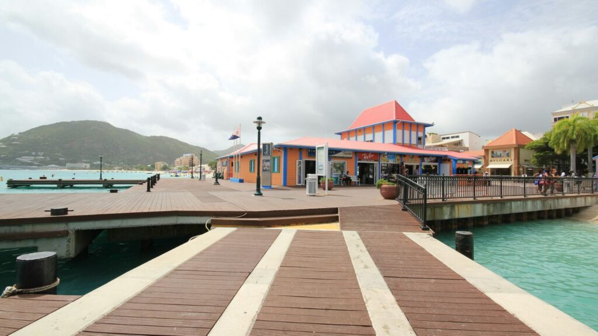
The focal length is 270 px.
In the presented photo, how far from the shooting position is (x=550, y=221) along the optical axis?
14562 millimetres

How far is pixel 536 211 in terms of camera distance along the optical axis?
1496 centimetres

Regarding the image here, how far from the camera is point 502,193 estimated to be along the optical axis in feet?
41.5

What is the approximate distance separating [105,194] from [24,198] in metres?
2.69

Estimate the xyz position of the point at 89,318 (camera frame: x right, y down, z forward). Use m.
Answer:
(-2.03, 1.46, 2.56)

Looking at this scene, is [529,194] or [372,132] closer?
[529,194]

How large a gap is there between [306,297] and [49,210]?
319 inches

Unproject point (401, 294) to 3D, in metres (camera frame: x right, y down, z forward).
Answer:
(1.23, 1.53, 3.20)

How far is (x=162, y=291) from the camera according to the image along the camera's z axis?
3.17 meters

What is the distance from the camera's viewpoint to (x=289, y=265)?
4.11 metres

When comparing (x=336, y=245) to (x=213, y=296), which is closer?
(x=213, y=296)

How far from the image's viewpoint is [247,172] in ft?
94.3

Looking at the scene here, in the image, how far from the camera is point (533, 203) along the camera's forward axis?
42.7 ft

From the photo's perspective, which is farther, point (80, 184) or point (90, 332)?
point (80, 184)

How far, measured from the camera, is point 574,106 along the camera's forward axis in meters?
68.5

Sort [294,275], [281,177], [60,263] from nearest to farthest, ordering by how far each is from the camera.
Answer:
1. [294,275]
2. [60,263]
3. [281,177]

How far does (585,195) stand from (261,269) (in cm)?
2080

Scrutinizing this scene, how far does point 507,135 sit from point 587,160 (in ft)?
34.1

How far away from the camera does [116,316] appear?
261cm

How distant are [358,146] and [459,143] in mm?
57022

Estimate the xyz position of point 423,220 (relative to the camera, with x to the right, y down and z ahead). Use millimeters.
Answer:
(3380, 1439, 7234)

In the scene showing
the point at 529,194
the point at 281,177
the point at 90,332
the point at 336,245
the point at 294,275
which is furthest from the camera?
the point at 281,177

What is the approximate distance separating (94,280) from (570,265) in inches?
483
